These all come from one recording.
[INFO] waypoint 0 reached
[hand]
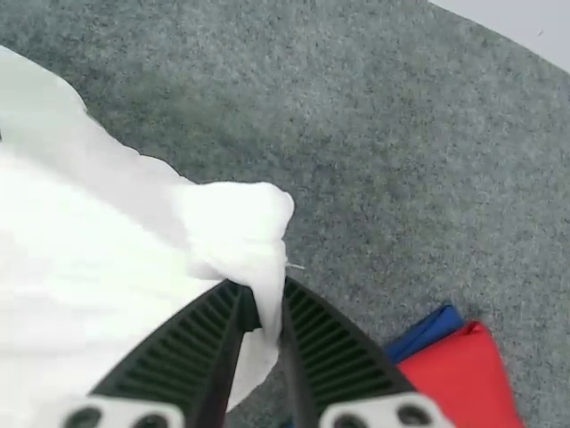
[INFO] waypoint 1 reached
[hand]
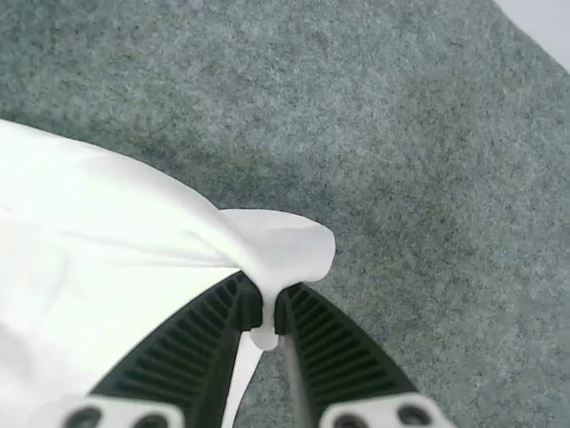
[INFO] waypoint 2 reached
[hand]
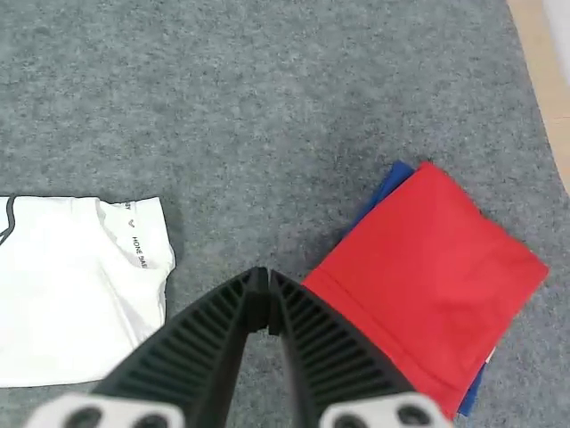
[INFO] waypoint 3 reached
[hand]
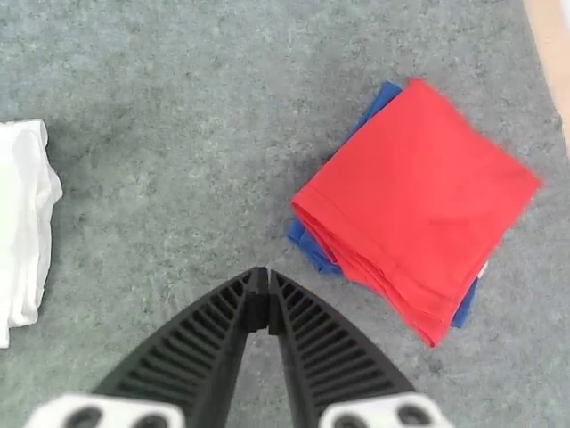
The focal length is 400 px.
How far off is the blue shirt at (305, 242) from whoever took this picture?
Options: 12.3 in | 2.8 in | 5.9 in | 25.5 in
12.3 in
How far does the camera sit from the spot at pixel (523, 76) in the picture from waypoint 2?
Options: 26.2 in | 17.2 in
17.2 in
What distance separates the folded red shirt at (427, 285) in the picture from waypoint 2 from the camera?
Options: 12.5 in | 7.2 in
12.5 in
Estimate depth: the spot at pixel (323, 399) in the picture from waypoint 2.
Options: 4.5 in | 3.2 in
3.2 in
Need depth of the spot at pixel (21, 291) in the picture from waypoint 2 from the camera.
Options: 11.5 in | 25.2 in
11.5 in
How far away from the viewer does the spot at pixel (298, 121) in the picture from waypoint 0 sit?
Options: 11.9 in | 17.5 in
11.9 in
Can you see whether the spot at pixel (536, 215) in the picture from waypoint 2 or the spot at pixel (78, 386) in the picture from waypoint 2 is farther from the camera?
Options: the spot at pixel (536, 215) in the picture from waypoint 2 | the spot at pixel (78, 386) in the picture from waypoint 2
the spot at pixel (536, 215) in the picture from waypoint 2
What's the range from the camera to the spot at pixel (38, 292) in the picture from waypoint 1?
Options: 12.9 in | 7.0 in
7.0 in
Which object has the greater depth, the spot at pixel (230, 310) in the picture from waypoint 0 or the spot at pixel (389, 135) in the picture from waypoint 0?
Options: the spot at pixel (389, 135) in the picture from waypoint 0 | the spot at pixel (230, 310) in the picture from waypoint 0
the spot at pixel (389, 135) in the picture from waypoint 0
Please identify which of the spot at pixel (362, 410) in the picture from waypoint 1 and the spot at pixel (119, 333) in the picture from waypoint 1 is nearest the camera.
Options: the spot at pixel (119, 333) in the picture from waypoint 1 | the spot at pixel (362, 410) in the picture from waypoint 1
the spot at pixel (362, 410) in the picture from waypoint 1
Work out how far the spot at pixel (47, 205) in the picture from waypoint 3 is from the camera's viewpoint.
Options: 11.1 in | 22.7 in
11.1 in
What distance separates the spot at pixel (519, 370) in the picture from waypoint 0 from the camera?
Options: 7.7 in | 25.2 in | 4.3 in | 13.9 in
13.9 in
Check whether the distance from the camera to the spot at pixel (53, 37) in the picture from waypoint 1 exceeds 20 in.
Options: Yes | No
No
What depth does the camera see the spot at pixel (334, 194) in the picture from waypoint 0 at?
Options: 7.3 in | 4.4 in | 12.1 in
12.1 in
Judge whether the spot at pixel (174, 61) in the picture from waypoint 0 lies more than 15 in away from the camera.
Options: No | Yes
No
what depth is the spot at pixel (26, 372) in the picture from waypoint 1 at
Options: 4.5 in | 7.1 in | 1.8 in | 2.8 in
7.1 in
